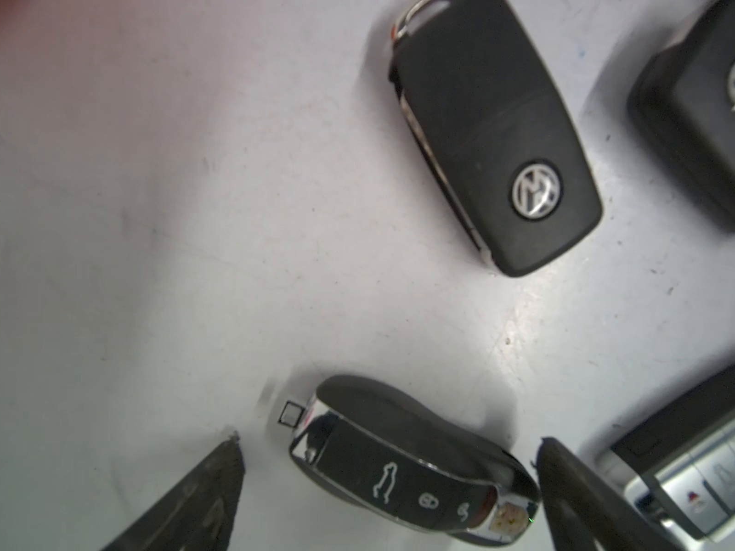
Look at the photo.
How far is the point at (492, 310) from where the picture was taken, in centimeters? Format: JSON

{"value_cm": 9.4}

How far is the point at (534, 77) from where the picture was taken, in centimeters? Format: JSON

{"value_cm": 6.9}

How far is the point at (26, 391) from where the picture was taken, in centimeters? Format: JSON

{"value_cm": 9.2}

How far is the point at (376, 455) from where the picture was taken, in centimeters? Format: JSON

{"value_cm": 8.2}

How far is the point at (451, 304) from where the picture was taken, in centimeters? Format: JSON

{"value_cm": 9.3}

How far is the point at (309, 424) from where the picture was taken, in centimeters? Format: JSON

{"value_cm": 8.3}

